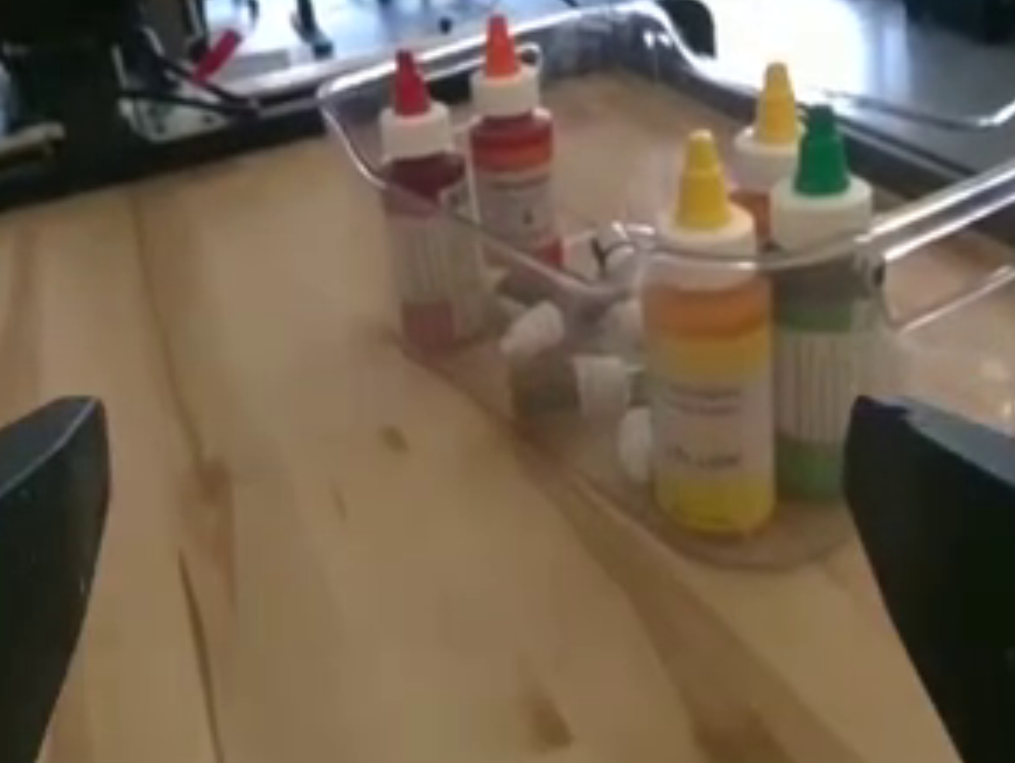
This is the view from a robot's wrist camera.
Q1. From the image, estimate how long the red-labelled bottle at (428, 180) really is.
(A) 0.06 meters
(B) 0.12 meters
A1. (B) 0.12 meters

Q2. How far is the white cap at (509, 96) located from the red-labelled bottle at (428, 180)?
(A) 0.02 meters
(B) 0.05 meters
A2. (B) 0.05 meters

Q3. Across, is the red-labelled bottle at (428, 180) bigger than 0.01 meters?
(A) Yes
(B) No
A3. (A) Yes

